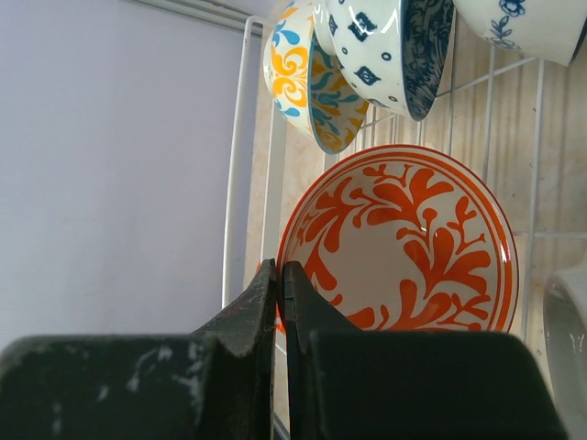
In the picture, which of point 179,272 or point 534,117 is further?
point 179,272

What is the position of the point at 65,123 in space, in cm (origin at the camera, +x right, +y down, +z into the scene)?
(-42.9, -18.8, 67.0)

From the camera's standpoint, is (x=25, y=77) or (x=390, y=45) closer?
(x=390, y=45)

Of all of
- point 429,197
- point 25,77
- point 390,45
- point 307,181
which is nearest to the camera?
point 390,45

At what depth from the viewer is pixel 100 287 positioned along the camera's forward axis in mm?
695

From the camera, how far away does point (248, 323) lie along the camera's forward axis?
0.287 ft

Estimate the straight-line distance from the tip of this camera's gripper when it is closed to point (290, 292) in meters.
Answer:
0.036

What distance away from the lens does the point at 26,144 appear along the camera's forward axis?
647 millimetres

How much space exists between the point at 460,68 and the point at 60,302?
0.742m

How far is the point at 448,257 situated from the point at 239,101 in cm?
69.8

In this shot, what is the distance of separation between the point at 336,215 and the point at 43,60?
29.22 inches

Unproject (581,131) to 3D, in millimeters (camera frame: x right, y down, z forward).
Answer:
(152, -48, 186)

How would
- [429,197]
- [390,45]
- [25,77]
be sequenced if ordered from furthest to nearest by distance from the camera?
[25,77] > [429,197] > [390,45]

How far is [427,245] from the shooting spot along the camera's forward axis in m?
0.182

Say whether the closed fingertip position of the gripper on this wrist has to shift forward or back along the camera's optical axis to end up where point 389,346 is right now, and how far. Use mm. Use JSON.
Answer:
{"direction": "back", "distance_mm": 115}

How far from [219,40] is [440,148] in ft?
2.172

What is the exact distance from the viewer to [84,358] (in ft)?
0.108

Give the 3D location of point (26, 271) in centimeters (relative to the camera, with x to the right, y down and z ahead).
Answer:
(-48.6, 8.9, 64.6)

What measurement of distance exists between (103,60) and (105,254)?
377mm

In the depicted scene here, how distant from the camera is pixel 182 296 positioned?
0.754 meters

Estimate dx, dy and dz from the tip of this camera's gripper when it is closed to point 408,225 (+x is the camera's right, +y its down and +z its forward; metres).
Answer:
(0.063, -0.019, 0.035)

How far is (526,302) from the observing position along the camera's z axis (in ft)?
0.676

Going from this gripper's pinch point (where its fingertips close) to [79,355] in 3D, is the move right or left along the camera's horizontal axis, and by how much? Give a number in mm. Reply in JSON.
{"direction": "left", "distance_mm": 16}

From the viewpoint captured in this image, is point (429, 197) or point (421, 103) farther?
point (421, 103)

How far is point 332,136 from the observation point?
0.277 meters

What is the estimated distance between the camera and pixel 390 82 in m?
0.162

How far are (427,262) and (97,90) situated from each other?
0.730 m
